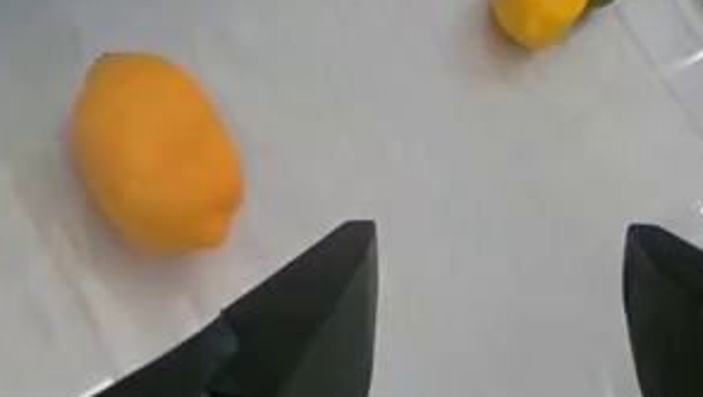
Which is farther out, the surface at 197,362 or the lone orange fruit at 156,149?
Looks like the lone orange fruit at 156,149.
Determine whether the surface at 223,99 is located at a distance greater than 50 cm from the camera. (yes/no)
no
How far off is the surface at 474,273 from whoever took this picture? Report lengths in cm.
Depth: 35.0 cm.
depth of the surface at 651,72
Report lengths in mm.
The surface at 651,72 sits about 459 mm away.
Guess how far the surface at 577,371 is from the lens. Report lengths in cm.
The depth is 35.2 cm.
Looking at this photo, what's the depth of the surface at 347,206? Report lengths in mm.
Its depth is about 337 mm.
